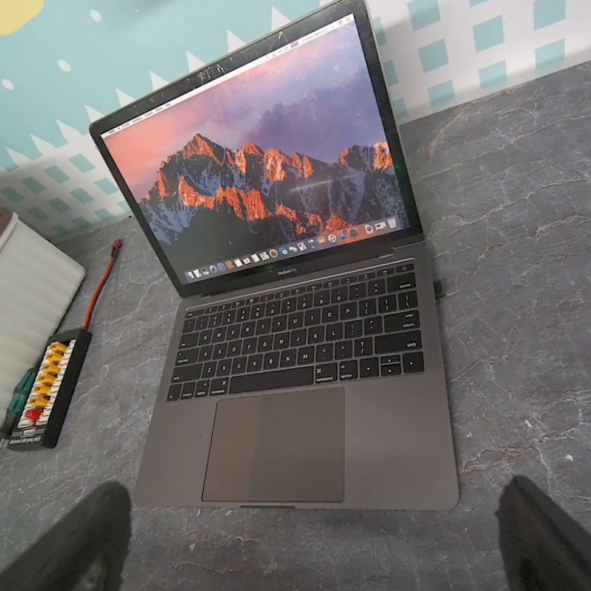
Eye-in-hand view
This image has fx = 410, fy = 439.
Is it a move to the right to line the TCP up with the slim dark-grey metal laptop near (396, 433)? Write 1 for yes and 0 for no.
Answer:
1
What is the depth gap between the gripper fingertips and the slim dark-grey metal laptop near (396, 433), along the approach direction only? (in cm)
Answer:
17.5
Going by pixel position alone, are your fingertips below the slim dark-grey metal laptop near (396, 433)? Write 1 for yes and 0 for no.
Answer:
1
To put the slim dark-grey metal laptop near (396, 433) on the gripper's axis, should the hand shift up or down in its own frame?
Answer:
down
